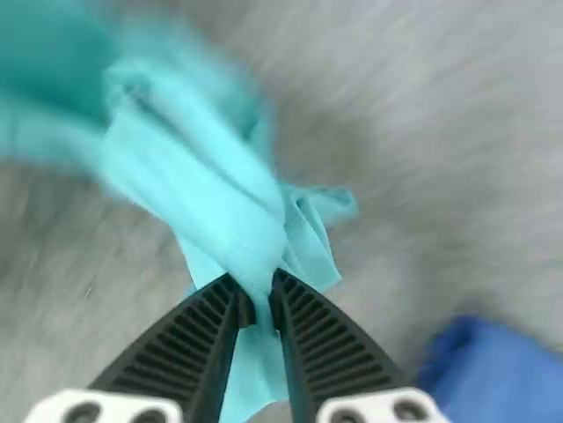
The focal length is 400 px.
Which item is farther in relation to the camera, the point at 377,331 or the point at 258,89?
the point at 377,331

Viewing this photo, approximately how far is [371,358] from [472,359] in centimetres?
18.3

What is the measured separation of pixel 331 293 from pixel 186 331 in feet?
0.575

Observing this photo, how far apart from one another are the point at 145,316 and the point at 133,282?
23 millimetres

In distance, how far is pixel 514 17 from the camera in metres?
0.250

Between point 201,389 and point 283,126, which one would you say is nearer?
point 201,389

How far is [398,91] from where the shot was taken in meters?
0.249

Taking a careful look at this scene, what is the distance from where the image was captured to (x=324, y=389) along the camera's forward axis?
0.275 ft

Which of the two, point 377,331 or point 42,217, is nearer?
point 42,217

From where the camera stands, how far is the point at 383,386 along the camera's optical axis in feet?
0.272

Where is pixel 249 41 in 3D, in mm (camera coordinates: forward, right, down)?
(232, -24, -99)

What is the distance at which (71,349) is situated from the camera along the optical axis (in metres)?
0.243

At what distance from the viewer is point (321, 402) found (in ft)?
0.262

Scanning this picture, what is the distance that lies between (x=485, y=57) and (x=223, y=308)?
0.236 metres

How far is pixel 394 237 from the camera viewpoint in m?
0.264

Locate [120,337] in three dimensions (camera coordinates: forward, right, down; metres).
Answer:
(0.246, -0.105, 0.078)

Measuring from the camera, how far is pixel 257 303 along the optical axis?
4.99 inches
